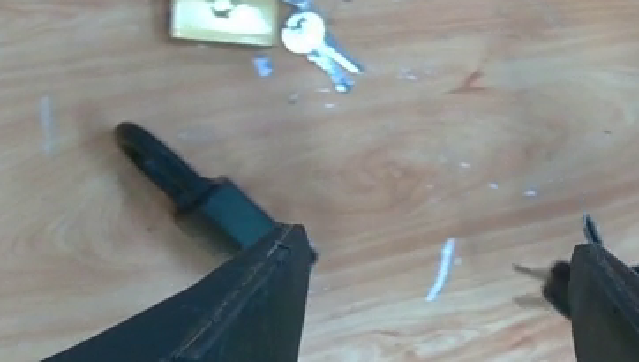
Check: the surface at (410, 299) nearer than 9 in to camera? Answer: No
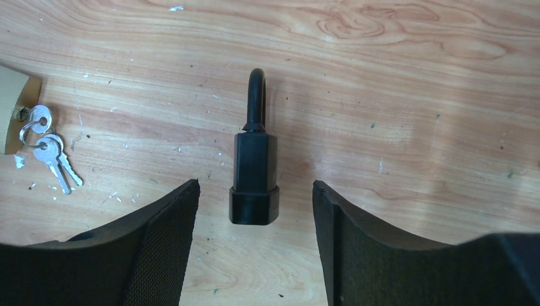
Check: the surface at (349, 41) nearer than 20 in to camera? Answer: Yes
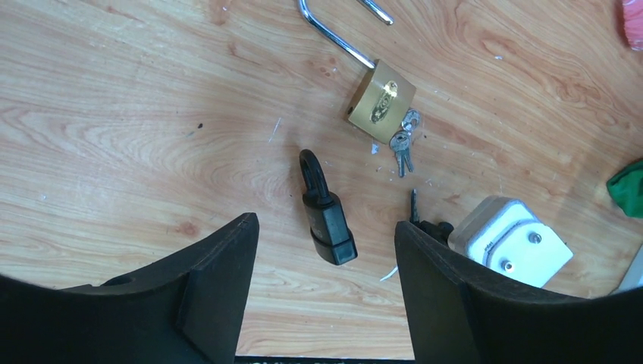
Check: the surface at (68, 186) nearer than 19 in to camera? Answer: Yes
